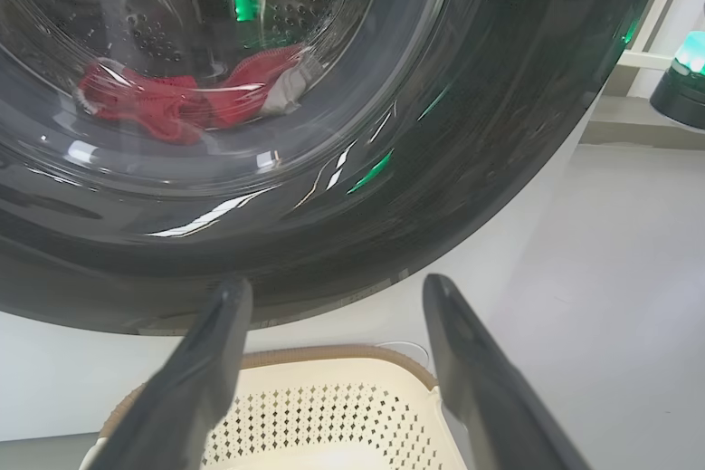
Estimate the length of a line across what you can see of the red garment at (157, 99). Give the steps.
True size ≈ 13.2 cm
Endpoints: (83, 104), (267, 93)
Size in the image = √((267 − 83)² + (104 − 93)²) = 184 px
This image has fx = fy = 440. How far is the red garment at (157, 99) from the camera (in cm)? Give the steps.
Depth = focal length × true size ÷ size in the image = 440 × 13.2 ÷ 184 = 31.6 cm
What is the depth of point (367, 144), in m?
0.285
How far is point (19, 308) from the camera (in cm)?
28.1
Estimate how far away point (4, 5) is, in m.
0.267
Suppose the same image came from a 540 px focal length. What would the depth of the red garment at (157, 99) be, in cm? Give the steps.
Depth = focal length × true size ÷ size in the image = 540 × 13.2 ÷ 184 = 38.7 cm
